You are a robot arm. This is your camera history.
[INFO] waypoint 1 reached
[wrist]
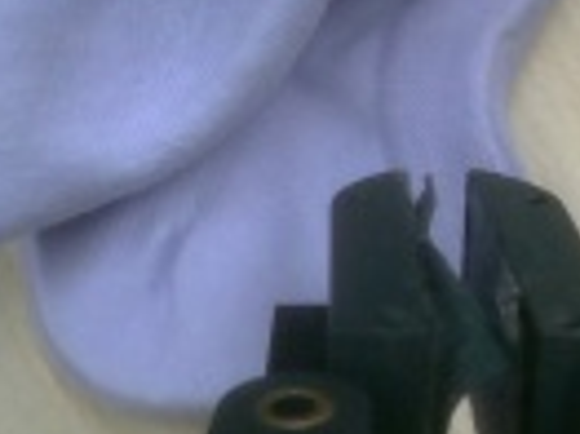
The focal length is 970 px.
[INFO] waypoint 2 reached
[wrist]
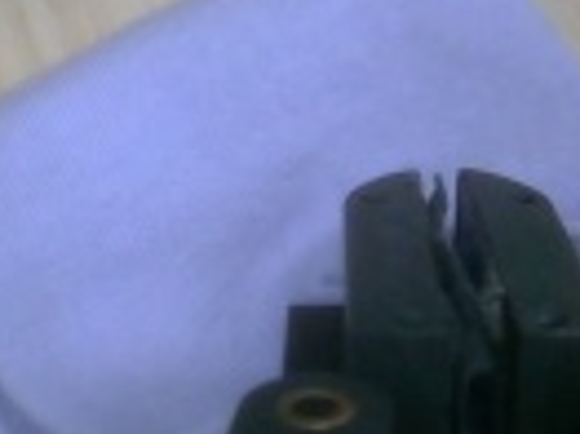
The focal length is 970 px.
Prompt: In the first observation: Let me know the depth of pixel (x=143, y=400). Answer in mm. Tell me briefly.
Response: About 135 mm from the camera.

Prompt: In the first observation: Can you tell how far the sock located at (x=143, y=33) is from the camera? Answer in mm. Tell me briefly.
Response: Looks like 122 mm.

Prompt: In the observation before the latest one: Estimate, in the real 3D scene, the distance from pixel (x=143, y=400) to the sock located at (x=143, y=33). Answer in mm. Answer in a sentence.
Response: I'd say 50 mm.

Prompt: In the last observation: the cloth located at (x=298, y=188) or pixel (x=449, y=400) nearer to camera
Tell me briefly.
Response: Pixel (x=449, y=400).

